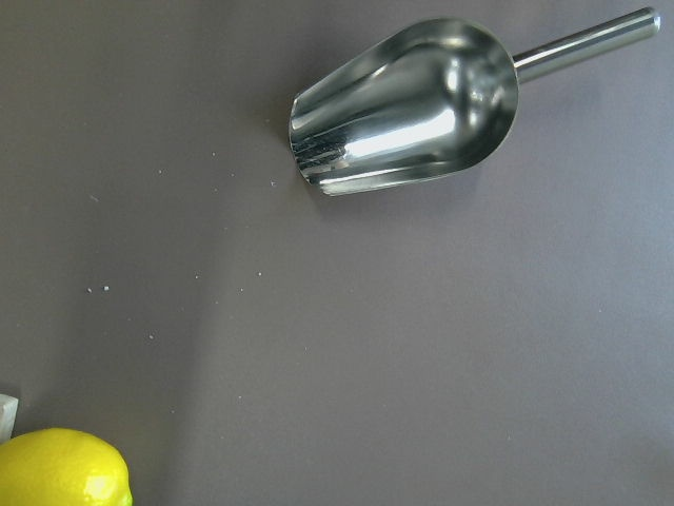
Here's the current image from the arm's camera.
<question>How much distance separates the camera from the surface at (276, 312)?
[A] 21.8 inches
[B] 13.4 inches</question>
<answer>[B]</answer>
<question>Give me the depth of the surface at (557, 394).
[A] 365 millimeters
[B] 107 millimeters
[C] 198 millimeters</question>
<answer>[A]</answer>
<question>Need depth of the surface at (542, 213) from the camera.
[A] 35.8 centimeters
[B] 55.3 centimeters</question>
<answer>[A]</answer>
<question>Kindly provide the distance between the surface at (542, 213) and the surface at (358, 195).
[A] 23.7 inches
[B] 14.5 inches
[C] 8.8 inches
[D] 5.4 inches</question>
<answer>[D]</answer>
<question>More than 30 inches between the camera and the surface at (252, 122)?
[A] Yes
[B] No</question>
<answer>[B]</answer>
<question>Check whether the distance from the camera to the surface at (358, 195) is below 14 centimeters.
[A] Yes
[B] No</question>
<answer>[B]</answer>
